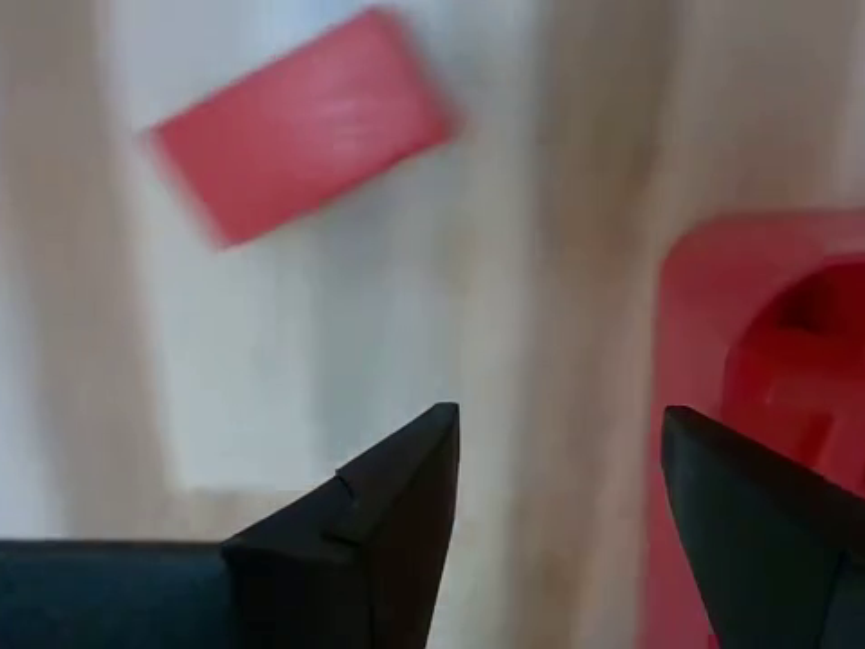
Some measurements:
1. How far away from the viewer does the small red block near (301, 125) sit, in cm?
12.3 cm
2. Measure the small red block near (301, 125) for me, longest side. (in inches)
2.3 in
